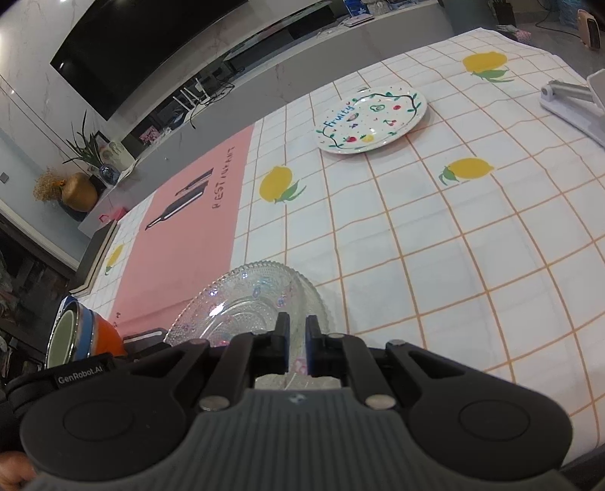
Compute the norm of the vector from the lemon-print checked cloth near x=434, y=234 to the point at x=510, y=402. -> 164mm
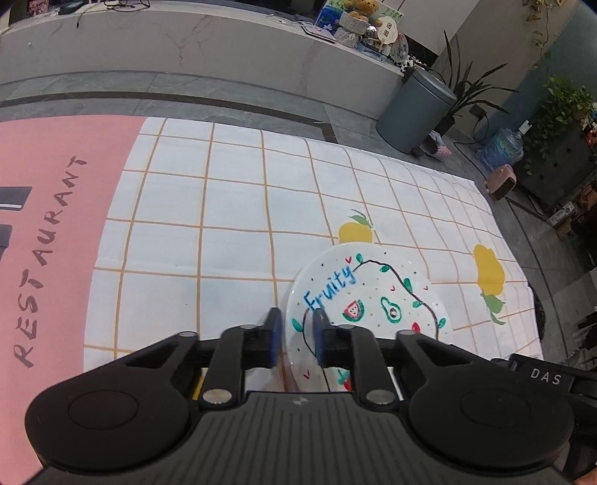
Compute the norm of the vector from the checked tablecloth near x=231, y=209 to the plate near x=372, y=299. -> 124mm
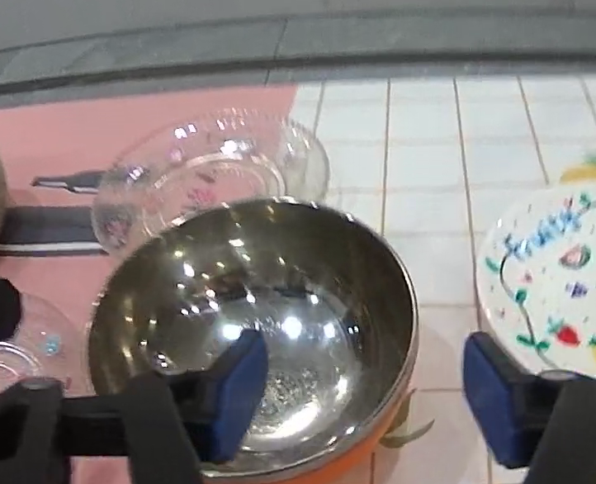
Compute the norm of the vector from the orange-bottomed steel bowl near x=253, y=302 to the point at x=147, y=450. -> 185mm
